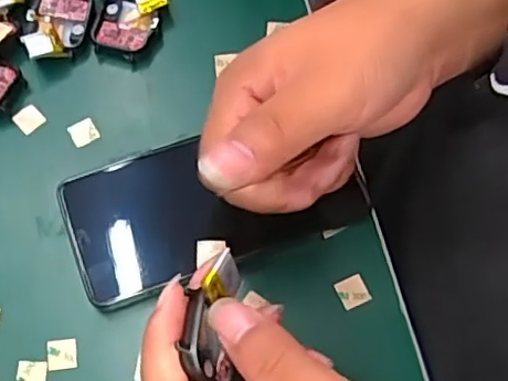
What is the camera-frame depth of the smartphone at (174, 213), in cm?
36.2
